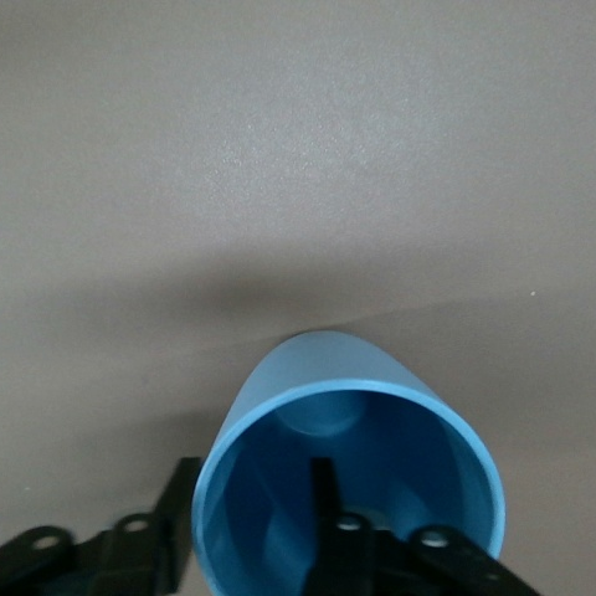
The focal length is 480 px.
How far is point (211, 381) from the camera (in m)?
0.220
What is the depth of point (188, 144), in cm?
20.1
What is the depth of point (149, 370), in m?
0.218
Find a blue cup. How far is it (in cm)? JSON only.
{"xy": [395, 474], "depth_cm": 17.5}
